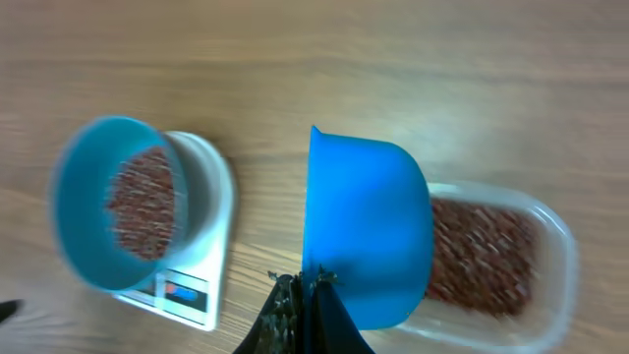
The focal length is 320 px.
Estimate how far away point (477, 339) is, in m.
0.240
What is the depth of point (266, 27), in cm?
37.7
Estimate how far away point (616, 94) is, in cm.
27.2
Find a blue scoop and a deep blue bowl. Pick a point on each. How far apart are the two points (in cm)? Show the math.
Blue scoop: at (368, 232), depth ≈ 9.7 cm
Deep blue bowl: at (116, 137), depth ≈ 33.9 cm
Difference in the image plane ≈ 23.4 cm
Depth difference = 33.9 - 9.7 = 24.2 cm
Distance = √(difference in the image plane² + depth difference²) = √(23.4² + 24.2²) = 33.7 cm
